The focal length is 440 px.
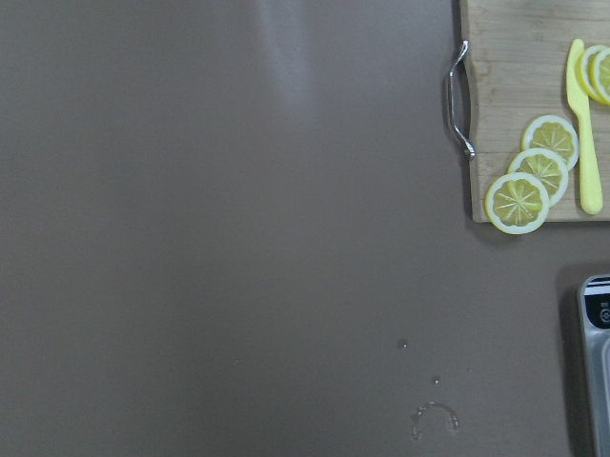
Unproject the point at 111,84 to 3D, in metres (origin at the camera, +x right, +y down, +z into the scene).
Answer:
(-0.176, -0.134, 0.402)

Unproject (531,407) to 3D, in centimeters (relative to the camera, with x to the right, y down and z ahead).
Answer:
(21.6, 16.9, 42.2)

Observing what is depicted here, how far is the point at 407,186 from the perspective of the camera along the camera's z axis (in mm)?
425

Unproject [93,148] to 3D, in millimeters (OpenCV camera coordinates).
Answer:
(-189, -75, 397)

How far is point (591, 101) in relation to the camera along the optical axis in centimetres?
43.1

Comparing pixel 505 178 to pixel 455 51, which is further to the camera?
pixel 455 51

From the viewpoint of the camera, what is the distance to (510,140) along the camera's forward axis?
0.42 metres

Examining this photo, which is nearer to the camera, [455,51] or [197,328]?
[197,328]

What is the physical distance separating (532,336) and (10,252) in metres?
0.48

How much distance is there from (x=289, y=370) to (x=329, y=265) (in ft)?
0.34

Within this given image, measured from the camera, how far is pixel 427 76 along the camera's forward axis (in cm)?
43.3

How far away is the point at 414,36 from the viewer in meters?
0.43

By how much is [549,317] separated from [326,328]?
219 mm

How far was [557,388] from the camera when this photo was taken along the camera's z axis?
426mm

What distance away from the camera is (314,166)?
417 mm

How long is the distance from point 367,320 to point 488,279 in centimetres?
12.5

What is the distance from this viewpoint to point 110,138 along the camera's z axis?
39.9 centimetres

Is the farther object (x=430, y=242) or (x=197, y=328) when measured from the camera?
(x=430, y=242)

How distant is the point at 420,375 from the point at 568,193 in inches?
8.78

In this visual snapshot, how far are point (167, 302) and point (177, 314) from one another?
0.047ft

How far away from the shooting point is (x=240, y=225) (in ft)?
1.33
